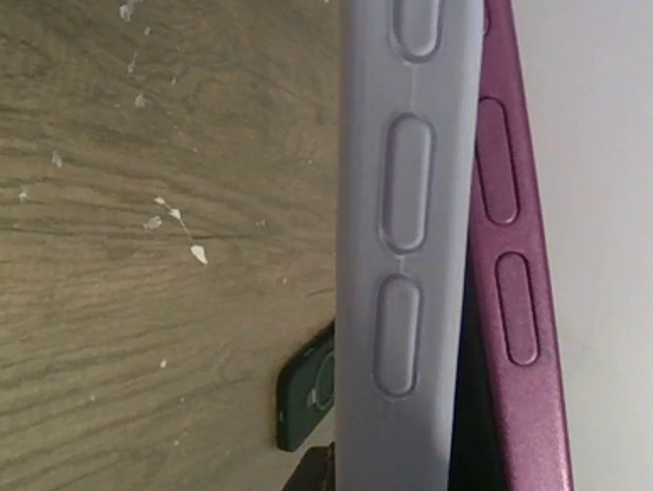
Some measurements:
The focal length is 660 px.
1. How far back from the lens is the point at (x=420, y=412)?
6.1 centimeters.
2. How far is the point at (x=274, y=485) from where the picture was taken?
56.7 centimeters.
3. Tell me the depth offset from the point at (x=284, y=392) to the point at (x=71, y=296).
-22.2 centimeters.
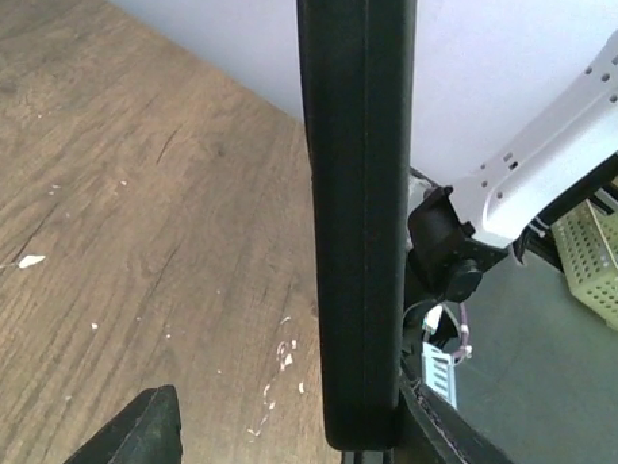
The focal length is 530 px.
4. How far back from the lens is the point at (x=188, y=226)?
50.3 centimeters.
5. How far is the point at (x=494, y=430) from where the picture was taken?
56.0 centimeters.
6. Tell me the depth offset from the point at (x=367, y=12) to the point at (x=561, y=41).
64.2 centimeters.
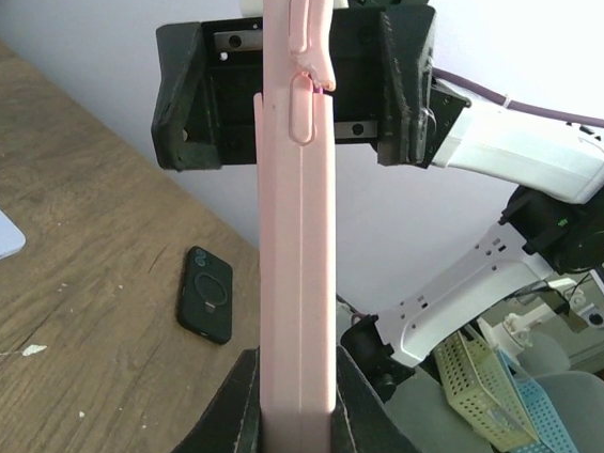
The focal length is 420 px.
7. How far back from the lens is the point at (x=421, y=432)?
73.2 centimeters.
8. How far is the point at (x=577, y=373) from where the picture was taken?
125.2 centimeters.
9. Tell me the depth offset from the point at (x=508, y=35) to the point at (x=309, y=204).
-57.3 centimeters.
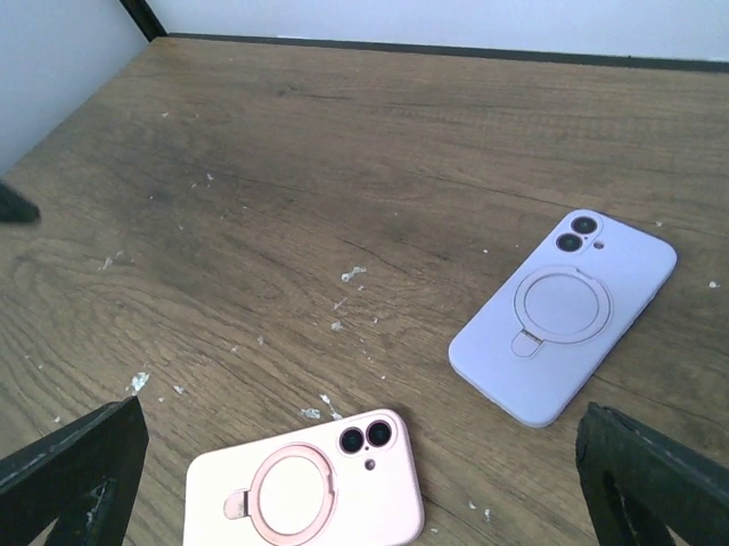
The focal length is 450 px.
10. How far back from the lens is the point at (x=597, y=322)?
27.1 centimeters.
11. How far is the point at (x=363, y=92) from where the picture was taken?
49.5 centimeters.
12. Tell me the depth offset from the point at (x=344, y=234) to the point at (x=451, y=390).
-10.1 centimeters.
